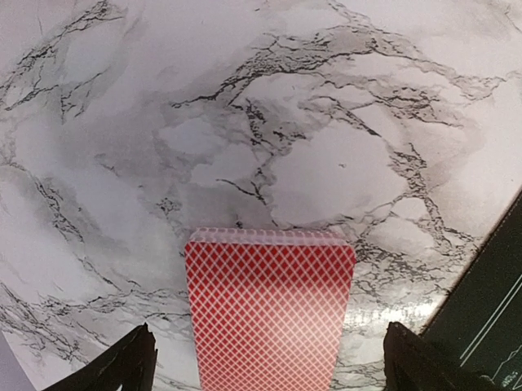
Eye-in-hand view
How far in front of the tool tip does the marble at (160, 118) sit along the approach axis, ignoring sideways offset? Roughly 1.8 in ahead of the tips.
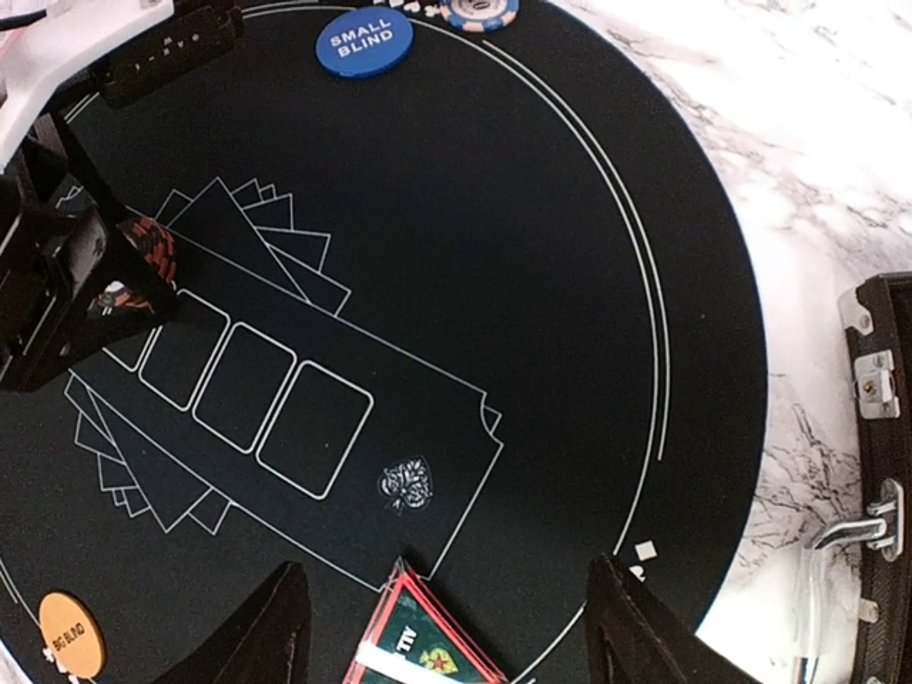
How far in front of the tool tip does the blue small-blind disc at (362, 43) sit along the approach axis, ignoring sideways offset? Roughly 7.5 in ahead of the tips.
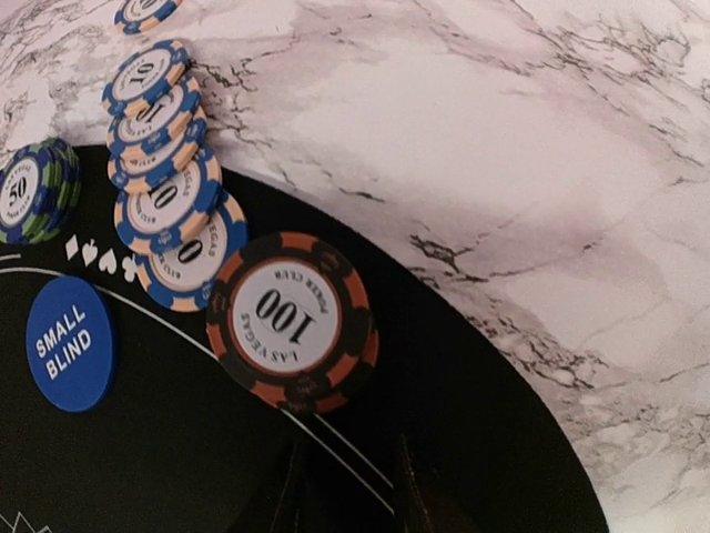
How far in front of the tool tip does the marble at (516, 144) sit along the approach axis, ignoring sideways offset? Roughly 2.1 in ahead of the tips.
